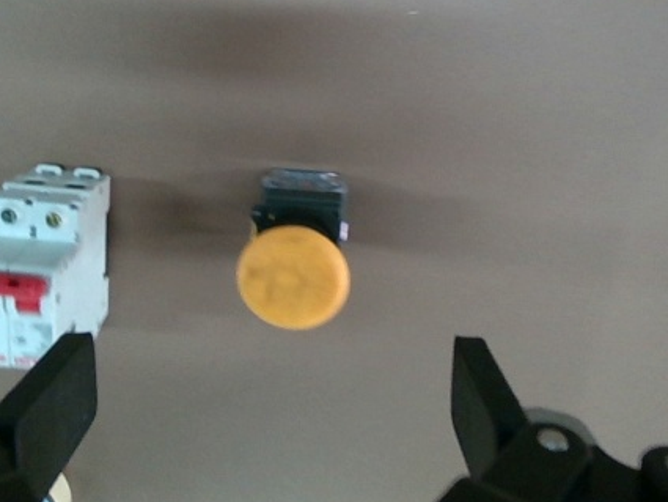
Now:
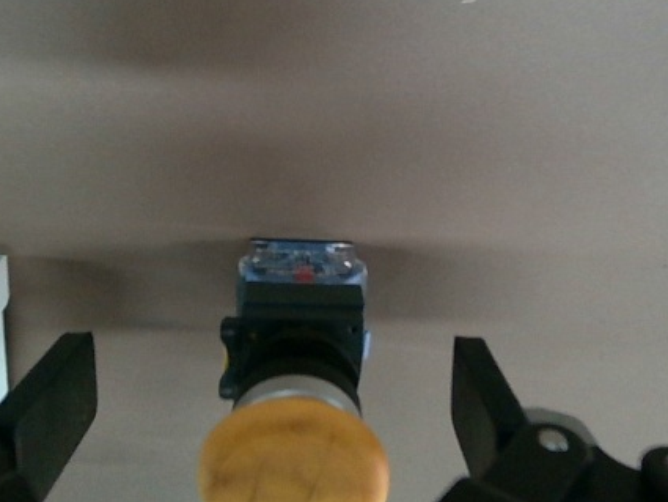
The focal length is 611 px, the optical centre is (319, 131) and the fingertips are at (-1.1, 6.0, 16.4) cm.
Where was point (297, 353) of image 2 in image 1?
[298, 219]
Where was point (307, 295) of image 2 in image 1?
[306, 196]
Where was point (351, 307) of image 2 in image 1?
[334, 204]
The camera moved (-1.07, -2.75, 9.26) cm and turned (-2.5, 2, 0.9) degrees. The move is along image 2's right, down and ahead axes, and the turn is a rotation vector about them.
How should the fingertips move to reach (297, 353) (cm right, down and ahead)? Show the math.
Match in image 1: (298, 219)
Lens distortion: small
Without the rotation = (298, 219) rotated by (2.5, -2, -0.9) degrees = (278, 193)
Disparity in y = 193 - 353 = -160 px
Pixels from centre = 193 - 131 = 62 px
Depth = (focal length * move down - pixels from centre * move ahead) / disparity = (611 * (-2.75) - 62 * 9.26) / (-160) = (-1680.25 - 574.12) / (-160) = -2254.37 / (-160) = 14.1 cm
Right of the camera = (x - centre x) * depth / focal length = (297 - 319) * 14.1 / 611 = -0.5 cm
Down from the camera = (y - centre y) * depth / focal length = (353 - 131) * 14.1 / 611 = 5.1 cm
From the fingertips = (right, down, depth) - fingertips = (-0.5, 5.1, 14.1) - (-1.1, 6.0, 16.4) = (0.6, -0.9, -2.3) cm
Between the fingers? maybe
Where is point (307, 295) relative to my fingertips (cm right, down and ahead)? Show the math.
Match in image 1: (306, 196)
Lens distortion: small
Without the rotation = (306, 196) rotated by (2.5, -2, -0.9) degrees = (286, 170)
Disparity in y = 170 - 295 = -125 px
Pixels from centre = 170 - 131 = 39 px
Depth = (focal length * move down - pixels from centre * move ahead) / disparity = (611 * (-2.75) - 39 * 9.26) / (-125) = (-1680.25 - 361.14) / (-125) = -2041.39 / (-125) = 16.3 cm
Right of the camera = (x - centre x) * depth / focal length = (307 - 319) * 16.3 / 611 = -0.3 cm
Down from the camera = (y - centre y) * depth / focal length = (295 - 131) * 16.3 / 611 = 4.4 cm
From the fingertips = (right, down, depth) - fingertips = (-0.3, 4.4, 16.3) - (-1.1, 6.0, 16.4) = (0.8, -1.6, -0.1) cm
Between the fingers? maybe
